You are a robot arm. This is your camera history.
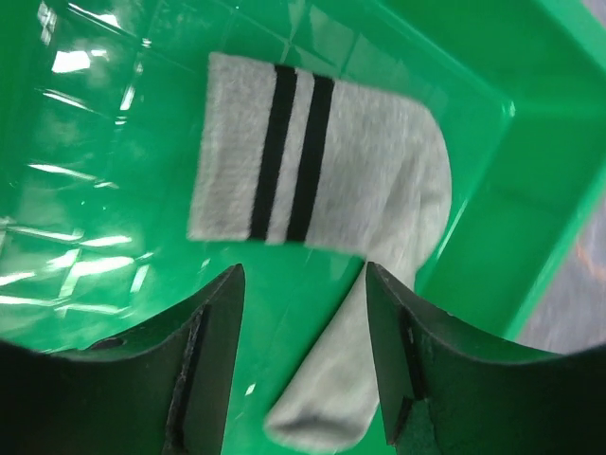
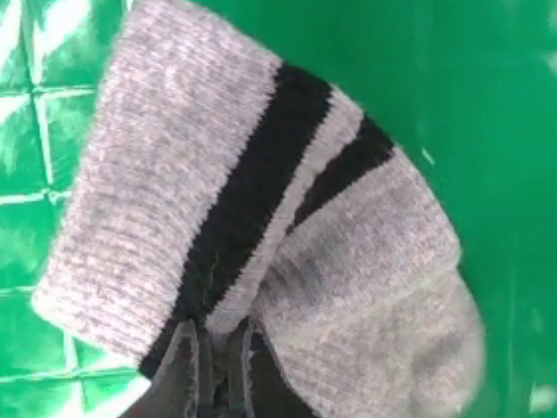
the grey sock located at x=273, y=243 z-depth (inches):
5
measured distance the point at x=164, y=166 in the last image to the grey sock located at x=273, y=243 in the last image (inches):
1
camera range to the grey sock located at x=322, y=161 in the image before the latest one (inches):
6
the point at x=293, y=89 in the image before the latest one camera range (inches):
6
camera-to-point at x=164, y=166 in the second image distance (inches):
6
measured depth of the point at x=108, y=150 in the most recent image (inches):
6
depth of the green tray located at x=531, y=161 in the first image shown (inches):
8
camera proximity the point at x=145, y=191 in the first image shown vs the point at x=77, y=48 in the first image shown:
point at x=77, y=48 in the first image shown
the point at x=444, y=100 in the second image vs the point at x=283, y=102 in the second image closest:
point at x=283, y=102 in the second image
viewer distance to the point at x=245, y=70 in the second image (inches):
5
